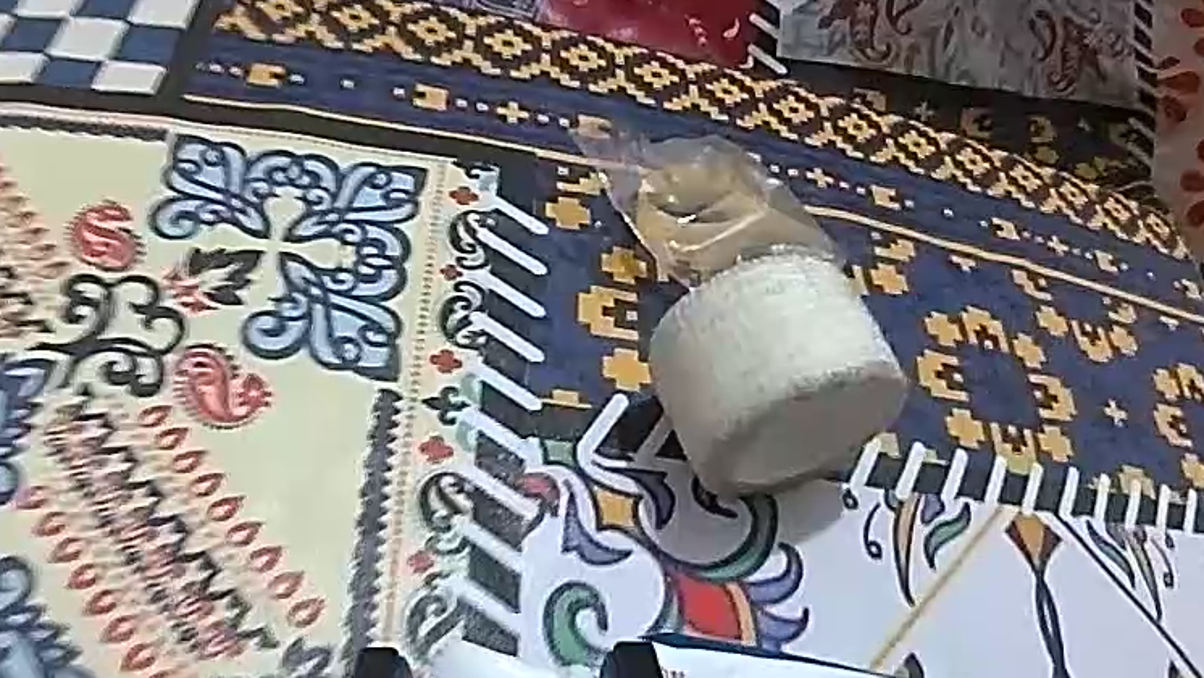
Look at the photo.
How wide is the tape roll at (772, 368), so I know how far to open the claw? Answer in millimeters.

35

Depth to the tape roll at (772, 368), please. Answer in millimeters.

140

